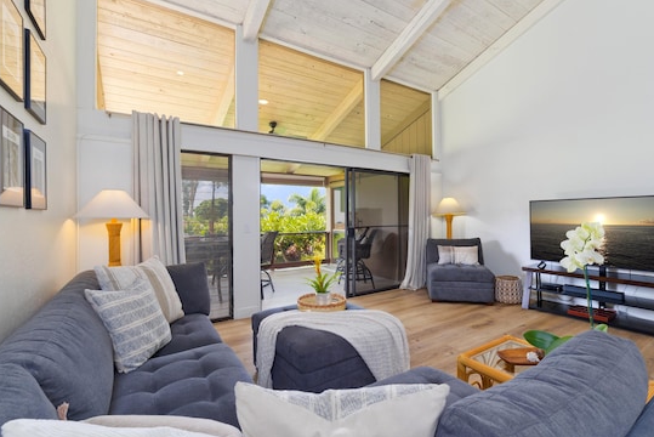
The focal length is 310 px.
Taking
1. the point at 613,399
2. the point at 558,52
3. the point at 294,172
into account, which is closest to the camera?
the point at 613,399

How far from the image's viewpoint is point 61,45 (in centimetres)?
231

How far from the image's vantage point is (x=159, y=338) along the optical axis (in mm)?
1696

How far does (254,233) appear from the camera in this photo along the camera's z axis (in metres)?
3.64

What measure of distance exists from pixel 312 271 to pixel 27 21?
19.5ft

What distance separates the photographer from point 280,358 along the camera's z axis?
1845 mm

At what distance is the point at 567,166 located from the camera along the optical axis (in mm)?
3878

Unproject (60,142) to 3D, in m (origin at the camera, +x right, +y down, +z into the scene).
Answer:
(-1.97, -0.56, 2.26)

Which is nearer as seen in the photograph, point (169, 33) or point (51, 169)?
point (51, 169)

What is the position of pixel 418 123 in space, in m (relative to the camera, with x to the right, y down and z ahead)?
(1.57, -1.64, 5.32)

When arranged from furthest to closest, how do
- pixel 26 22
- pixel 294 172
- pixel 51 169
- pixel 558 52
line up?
pixel 294 172, pixel 558 52, pixel 51 169, pixel 26 22

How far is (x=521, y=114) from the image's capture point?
14.1 feet

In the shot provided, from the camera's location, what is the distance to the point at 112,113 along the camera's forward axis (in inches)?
116

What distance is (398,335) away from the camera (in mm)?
1910

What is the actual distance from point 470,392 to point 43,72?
2821 millimetres

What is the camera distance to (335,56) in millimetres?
4230

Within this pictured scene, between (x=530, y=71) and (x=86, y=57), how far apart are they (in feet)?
17.1

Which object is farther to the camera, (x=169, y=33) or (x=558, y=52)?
(x=558, y=52)

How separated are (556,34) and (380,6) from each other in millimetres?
2328

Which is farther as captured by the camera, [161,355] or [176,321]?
[176,321]

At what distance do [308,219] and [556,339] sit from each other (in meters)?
6.70

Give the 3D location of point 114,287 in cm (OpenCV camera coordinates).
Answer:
(-121, 39, 176)

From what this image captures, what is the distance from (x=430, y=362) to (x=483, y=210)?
123 inches
